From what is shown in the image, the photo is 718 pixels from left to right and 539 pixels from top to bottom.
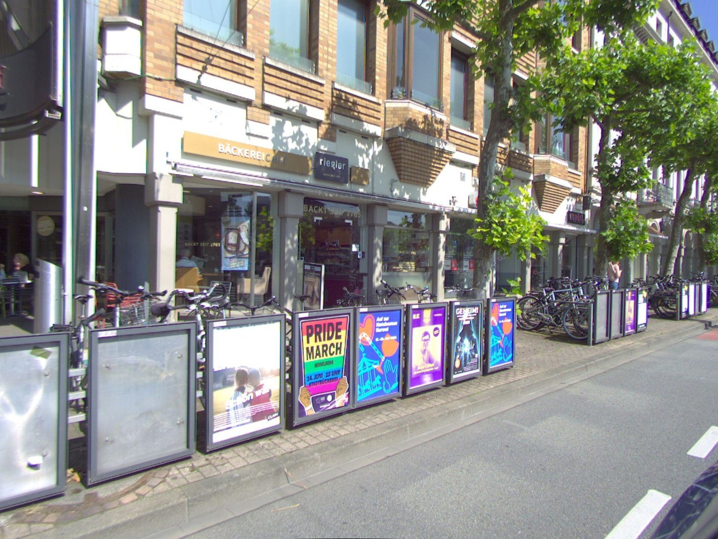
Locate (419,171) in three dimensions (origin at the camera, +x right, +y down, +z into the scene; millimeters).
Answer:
(1538, -2418, 11405)

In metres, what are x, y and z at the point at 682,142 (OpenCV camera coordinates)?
(10.40, -3.93, 14.54)

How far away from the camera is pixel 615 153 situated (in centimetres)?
1195

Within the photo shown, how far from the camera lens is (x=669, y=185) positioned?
2284 centimetres

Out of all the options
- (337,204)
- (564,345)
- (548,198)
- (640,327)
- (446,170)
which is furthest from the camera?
(548,198)

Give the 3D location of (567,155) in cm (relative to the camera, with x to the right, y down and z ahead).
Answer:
(765, -405, 1654)

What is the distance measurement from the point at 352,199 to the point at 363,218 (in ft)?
2.60

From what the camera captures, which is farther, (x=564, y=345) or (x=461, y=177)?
(x=461, y=177)

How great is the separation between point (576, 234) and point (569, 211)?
1679 millimetres

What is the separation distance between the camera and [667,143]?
1232 centimetres

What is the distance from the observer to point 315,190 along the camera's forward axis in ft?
29.8

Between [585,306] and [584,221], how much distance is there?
11697mm

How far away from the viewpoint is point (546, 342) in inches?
324

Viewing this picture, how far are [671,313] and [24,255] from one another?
1738 centimetres

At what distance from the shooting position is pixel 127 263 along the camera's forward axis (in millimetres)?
8342

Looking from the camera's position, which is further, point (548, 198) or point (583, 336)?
point (548, 198)

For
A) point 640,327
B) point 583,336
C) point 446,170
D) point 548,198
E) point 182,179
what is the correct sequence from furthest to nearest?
point 548,198 → point 446,170 → point 640,327 → point 583,336 → point 182,179

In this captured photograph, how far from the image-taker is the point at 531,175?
15.4 metres

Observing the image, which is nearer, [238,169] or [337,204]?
[238,169]

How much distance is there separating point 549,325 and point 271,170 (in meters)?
6.81

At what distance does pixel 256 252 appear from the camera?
28.9 feet

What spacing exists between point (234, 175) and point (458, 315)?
477 cm

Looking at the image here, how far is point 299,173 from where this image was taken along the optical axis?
9176 mm
